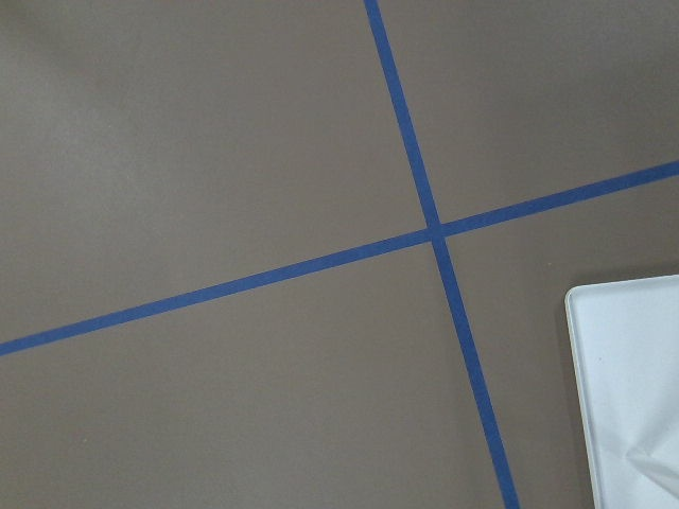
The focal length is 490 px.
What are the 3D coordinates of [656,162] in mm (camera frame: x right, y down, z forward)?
(223, -67, 346)

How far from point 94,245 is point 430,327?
0.277 meters

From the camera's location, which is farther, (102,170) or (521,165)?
(102,170)

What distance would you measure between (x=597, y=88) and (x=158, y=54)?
34.5 centimetres

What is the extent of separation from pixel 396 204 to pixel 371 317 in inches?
3.43

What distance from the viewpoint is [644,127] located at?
349 mm

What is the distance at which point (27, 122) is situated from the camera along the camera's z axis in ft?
1.388

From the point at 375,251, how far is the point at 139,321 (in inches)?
7.71

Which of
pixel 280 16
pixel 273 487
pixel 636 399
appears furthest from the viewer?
pixel 280 16

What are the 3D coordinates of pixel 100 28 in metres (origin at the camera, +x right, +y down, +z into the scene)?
(-0.205, -0.196, 0.420)

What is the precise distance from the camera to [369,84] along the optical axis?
0.381 meters

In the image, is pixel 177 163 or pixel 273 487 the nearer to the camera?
pixel 273 487

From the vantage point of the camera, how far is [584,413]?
0.338 meters

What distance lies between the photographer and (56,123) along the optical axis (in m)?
0.419

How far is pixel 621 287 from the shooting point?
0.341 m

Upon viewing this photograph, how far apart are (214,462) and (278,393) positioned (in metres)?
0.073

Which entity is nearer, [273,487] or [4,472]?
[273,487]

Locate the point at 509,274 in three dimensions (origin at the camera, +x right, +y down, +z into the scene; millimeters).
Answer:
(122, 12, 355)

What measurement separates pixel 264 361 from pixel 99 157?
0.219 m

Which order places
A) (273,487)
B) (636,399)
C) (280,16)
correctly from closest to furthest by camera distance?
(636,399) → (273,487) → (280,16)

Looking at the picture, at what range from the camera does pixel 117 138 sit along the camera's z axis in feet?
1.343

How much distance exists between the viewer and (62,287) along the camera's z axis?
1.332 ft

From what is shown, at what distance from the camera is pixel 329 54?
38.8cm
